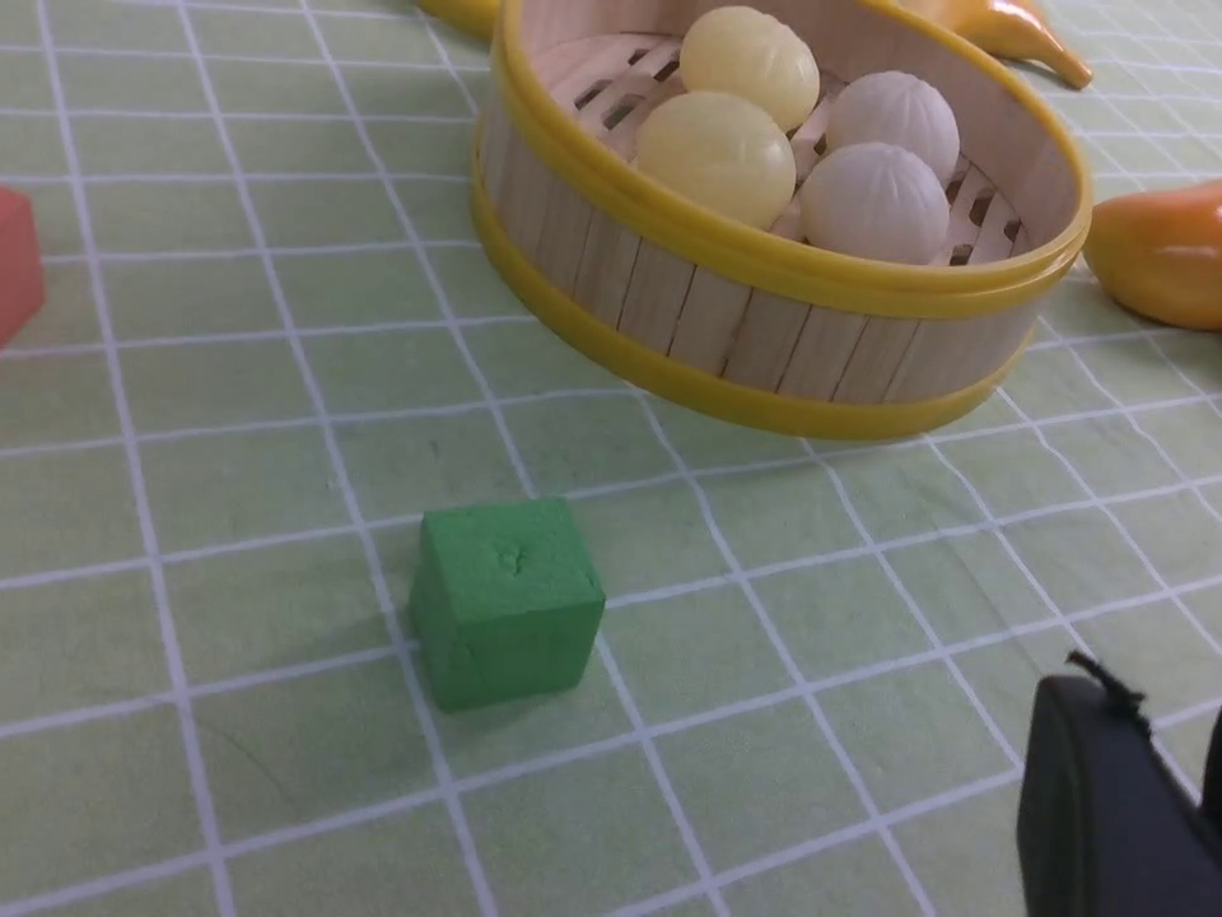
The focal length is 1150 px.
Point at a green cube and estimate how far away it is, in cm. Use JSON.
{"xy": [505, 618], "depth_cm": 25.3}
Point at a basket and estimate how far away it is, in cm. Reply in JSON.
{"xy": [789, 317], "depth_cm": 34.7}
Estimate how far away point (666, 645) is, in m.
0.303
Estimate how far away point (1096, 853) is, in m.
0.087
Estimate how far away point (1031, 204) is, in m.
0.461
